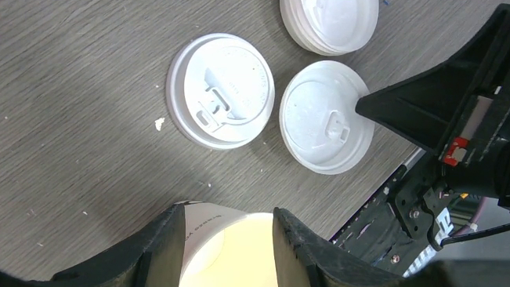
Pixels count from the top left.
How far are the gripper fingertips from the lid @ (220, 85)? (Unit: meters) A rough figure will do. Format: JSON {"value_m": 0.13}
